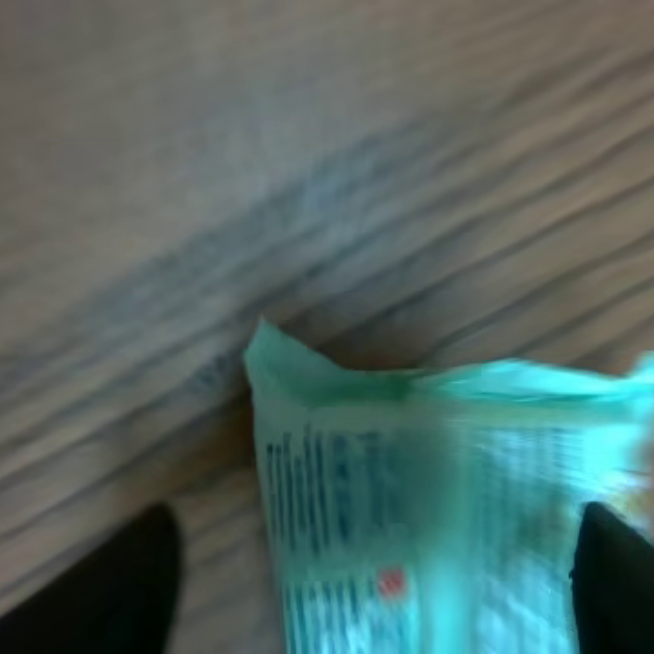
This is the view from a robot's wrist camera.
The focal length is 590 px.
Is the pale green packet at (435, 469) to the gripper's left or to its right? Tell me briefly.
That's right.

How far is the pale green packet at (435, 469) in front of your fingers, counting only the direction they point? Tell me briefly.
Around 0.5 inches forward.

